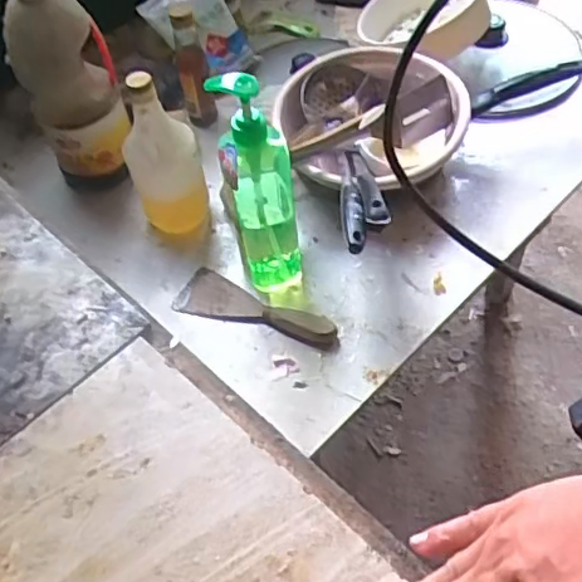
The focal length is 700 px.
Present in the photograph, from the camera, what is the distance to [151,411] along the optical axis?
0.48 meters

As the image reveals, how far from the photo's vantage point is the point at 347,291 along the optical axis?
817 millimetres

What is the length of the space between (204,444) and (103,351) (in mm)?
110

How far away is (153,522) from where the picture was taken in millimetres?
432

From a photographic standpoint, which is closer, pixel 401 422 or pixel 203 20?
pixel 203 20

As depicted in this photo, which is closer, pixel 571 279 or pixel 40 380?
pixel 40 380

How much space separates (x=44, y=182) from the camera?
982 mm

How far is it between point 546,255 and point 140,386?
1.02m

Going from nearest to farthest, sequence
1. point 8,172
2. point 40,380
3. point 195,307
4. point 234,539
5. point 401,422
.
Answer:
point 234,539 → point 40,380 → point 195,307 → point 8,172 → point 401,422

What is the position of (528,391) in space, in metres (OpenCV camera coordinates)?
(0.401, 0.170, 1.186)

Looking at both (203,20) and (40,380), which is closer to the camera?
(40,380)

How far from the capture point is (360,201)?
75.0 cm

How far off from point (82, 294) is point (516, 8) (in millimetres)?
795

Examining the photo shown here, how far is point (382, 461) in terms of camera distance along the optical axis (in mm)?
1162

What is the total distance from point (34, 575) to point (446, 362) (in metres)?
0.91

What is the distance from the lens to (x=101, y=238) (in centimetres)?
89.5

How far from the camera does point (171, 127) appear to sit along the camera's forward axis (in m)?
0.79

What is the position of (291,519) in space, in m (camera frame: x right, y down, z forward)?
(0.000, 0.139, 0.426)

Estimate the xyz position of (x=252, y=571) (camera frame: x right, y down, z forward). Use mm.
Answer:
(-23, 165, 412)

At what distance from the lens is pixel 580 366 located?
1200 mm

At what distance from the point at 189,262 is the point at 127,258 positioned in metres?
0.08

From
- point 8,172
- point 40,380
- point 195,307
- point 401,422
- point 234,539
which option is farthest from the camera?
point 401,422

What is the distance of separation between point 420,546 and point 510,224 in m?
0.60
